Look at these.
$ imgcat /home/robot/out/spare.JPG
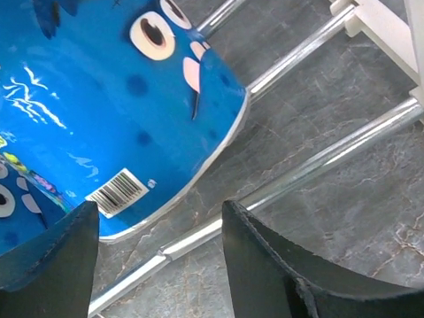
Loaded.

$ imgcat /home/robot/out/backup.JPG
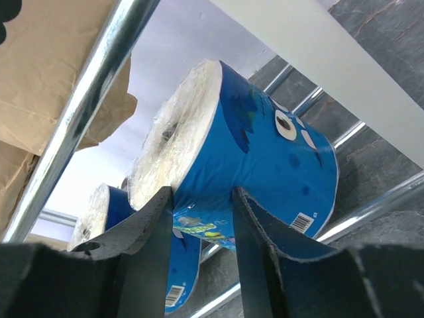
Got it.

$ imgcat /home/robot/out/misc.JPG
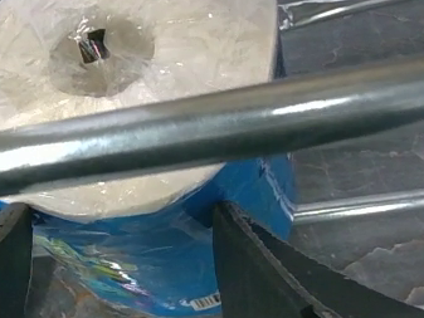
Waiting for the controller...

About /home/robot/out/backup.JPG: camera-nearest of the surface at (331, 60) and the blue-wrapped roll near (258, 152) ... The surface at (331, 60)
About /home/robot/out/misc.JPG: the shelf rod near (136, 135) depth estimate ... 7.4 cm
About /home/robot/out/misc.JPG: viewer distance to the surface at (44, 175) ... 7.6 cm
